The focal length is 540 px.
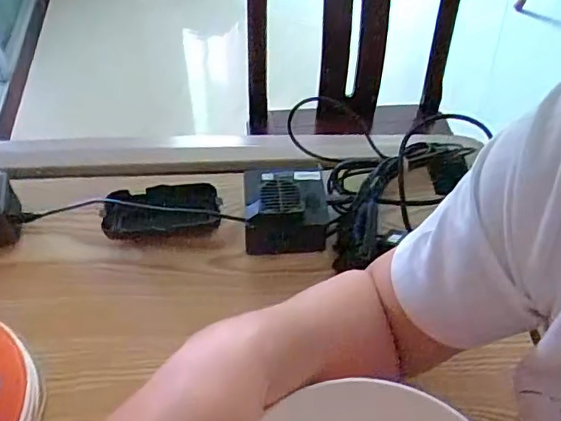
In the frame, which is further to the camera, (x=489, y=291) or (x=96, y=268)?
(x=96, y=268)

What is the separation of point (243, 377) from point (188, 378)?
0.079ft

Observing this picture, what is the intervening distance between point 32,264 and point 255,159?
250mm

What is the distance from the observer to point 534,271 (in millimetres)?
281

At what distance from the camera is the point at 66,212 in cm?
52.7

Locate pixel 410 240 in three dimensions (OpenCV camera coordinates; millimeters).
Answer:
(86, 20, 358)

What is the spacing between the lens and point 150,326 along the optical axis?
0.474 metres

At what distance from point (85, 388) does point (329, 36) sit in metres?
0.863

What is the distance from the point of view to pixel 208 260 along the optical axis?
20.37 inches

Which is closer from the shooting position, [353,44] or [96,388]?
[96,388]

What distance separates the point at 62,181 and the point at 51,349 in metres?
0.189

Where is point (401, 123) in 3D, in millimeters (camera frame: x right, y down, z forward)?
(281, -202, 1257)

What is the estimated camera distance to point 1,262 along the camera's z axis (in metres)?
0.500

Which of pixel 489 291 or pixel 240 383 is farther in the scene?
pixel 489 291

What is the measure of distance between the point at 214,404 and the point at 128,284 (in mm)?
294

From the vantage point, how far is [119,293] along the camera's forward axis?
0.491 metres

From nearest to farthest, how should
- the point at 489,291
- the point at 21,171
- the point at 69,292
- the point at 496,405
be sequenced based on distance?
the point at 489,291 < the point at 496,405 < the point at 69,292 < the point at 21,171

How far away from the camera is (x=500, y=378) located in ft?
1.430

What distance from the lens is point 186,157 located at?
0.607 m

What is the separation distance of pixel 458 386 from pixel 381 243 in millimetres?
141

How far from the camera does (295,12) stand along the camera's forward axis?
1.310 metres

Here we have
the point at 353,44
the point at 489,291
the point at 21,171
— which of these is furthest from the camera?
the point at 353,44

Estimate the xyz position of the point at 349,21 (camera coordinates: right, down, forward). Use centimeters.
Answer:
(14.0, -38.1, 109.4)
